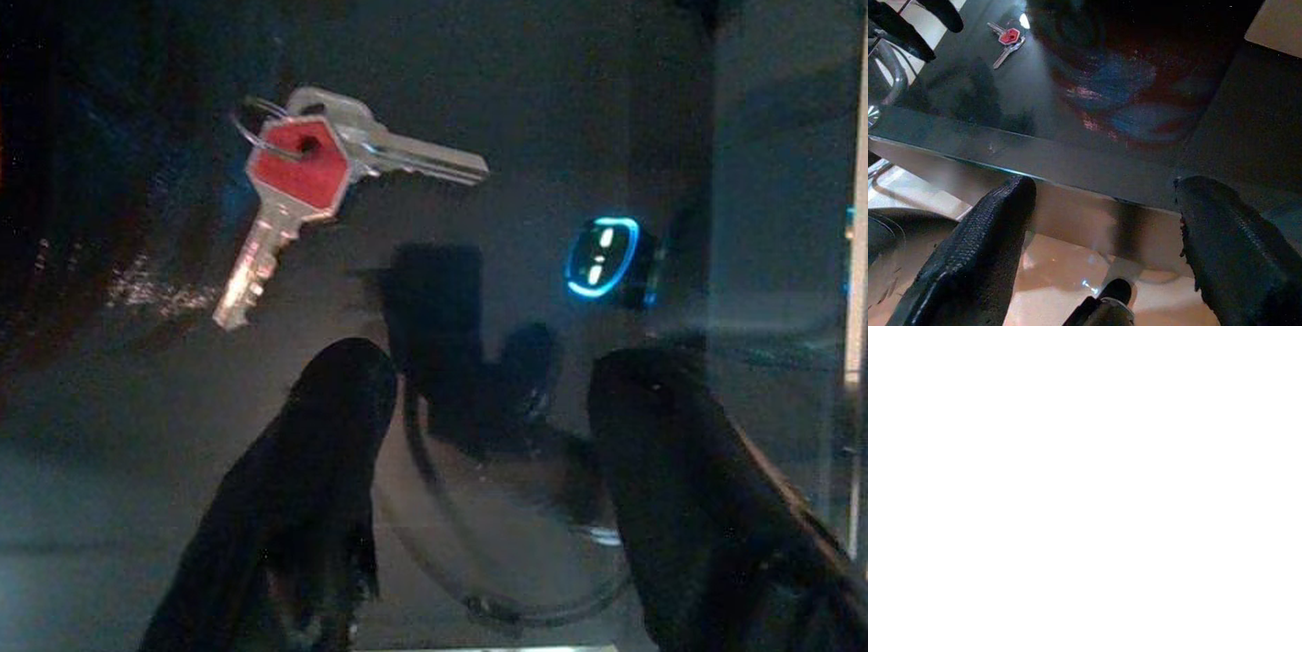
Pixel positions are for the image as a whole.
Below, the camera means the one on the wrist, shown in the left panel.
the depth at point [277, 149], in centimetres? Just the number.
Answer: 12.3
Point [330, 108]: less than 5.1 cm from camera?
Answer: No
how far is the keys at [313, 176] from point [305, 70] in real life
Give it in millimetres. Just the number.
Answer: 23
